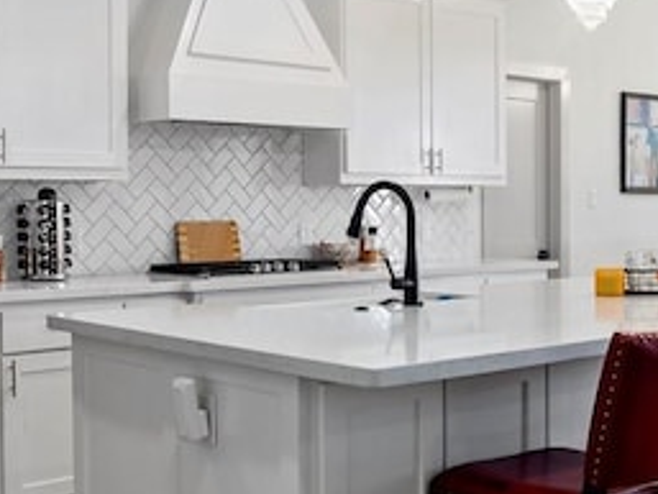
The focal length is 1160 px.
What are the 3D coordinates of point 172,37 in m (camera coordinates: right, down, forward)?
(-0.65, -0.88, 4.90)

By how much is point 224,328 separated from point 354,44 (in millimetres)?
3094

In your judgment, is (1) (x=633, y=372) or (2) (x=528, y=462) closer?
(1) (x=633, y=372)

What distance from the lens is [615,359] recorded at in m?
2.20

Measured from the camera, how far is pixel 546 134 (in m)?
7.00

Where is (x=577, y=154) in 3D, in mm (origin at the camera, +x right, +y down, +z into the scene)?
(1538, -570, 7059)

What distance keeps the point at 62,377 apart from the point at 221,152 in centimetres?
153

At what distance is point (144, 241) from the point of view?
208 inches

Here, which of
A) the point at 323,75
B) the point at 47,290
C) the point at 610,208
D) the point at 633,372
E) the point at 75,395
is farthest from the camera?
the point at 610,208

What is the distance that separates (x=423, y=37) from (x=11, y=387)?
2.75 m

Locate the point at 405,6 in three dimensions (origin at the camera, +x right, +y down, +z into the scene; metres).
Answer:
(0.39, -1.21, 5.79)

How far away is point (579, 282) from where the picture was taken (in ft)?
13.7

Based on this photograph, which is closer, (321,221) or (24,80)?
(24,80)

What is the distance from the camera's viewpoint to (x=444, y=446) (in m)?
2.64

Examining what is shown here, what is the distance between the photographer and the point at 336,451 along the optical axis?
2423 mm

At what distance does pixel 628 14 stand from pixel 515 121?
1247 millimetres

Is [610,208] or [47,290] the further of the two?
[610,208]

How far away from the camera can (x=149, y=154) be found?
5.27m

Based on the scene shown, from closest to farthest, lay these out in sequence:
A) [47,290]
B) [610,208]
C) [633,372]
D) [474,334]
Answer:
[633,372] < [474,334] < [47,290] < [610,208]

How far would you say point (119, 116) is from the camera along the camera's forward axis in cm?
483

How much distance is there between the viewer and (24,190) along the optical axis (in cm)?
494

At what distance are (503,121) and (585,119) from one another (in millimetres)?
1101

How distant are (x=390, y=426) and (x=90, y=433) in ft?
3.20
